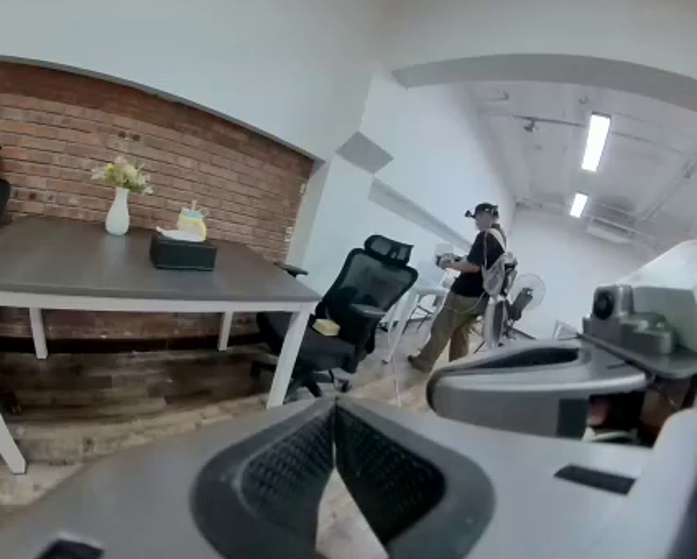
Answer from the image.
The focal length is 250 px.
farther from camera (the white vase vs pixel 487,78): Pixel 487,78
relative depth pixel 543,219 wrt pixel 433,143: 8 feet
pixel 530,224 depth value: 16 feet
